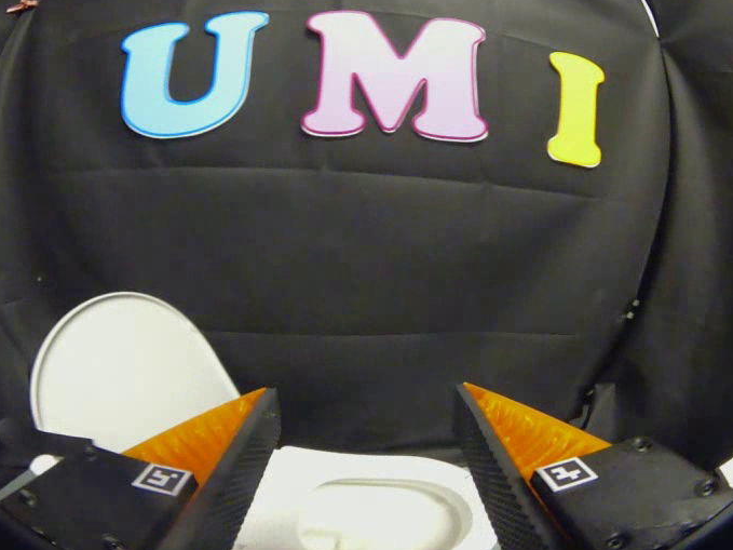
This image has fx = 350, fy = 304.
**Question:** distance from camera to the spot at pixel <611, 162>? No need to be exact. Answer in a sentence.
**Answer:** The spot at pixel <611, 162> has a depth from the camera of 25 in.

**Question:** For this image, determine the depth of the spot at pixel <315, 273>. No need to be exact. Answer in a sentence.
**Answer:** From the viewpoint of this photo, the spot at pixel <315, 273> is 27 in away.

**Question:** What's the distance from my viewpoint to the spot at pixel <377, 130>? No need to be exact. Answer in a sentence.
**Answer:** Measured from the camera, the spot at pixel <377, 130> is 23 in away.

**Question:** In this photo, does the spot at pixel <620, 356> lie less than 20 in from the point the shot was taken from? Return a boolean.
**Answer:** False

**Question:** Quick one: depth of the spot at pixel <653, 266>? No need to be exact. Answer in a sentence.
**Answer:** From the viewpoint of this photo, the spot at pixel <653, 266> is 30 in away.

**Question:** How much distance separates the camera from the spot at pixel <543, 199>? No need to be exact. Answer in a sentence.
**Answer:** The spot at pixel <543, 199> has a depth from the camera of 26 in.

**Question:** So how far away from us is the spot at pixel <356, 407> in this picture? No need to be exact. Answer in a sentence.
**Answer:** Looking through the camera, the spot at pixel <356, 407> is about 32 in away.

